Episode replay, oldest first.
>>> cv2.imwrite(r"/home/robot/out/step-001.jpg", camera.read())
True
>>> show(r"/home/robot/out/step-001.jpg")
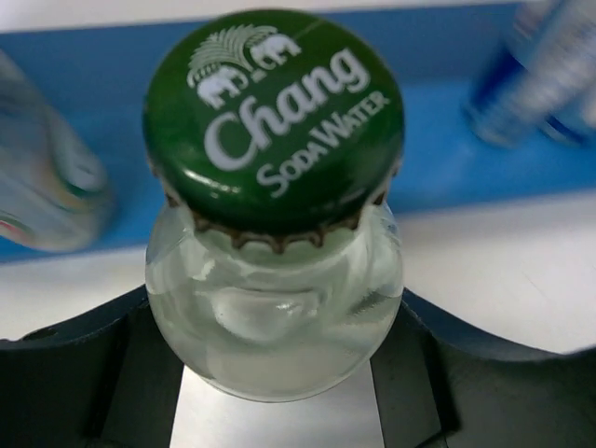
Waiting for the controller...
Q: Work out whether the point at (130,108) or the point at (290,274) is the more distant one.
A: point at (130,108)
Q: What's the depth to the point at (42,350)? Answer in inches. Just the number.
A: 2.2
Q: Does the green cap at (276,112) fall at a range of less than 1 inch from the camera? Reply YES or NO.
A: NO
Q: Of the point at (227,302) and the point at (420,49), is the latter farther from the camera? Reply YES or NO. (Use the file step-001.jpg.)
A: YES
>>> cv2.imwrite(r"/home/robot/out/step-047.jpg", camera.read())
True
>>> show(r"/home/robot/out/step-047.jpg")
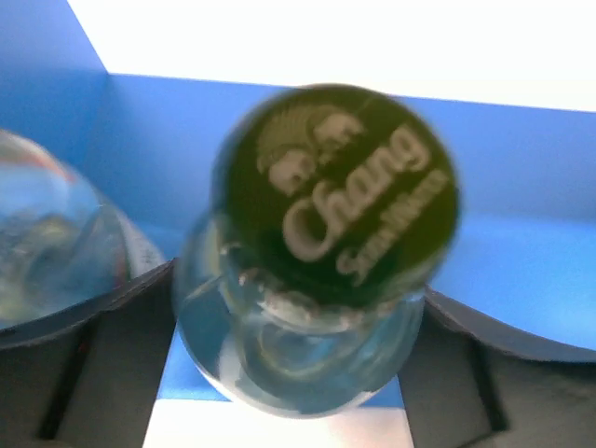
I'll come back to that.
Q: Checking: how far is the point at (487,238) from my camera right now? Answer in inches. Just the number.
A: 8.7
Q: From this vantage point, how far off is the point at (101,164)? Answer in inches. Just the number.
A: 8.7
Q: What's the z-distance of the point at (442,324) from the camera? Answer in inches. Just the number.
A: 3.4
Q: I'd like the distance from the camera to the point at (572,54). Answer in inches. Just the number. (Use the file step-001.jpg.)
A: 7.7
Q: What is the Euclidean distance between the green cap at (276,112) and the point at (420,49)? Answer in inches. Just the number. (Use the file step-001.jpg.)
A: 11.8
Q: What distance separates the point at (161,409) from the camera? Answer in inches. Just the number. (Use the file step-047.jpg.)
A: 7.4
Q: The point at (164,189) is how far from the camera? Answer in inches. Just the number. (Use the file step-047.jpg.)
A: 8.6
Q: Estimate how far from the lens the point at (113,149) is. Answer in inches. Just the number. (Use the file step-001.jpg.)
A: 10.2
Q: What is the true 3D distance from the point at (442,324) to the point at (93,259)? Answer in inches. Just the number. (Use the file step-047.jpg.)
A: 4.0
